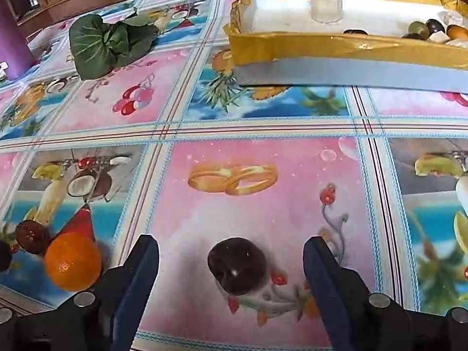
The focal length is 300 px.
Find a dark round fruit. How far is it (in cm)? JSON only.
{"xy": [234, 260], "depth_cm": 12.5}
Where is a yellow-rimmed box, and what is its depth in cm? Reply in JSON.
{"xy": [277, 44], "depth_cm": 19.5}
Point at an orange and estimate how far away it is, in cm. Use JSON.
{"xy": [74, 257], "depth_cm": 13.4}
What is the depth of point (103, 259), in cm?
15.6
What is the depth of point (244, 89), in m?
0.237
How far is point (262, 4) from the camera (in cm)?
32.9
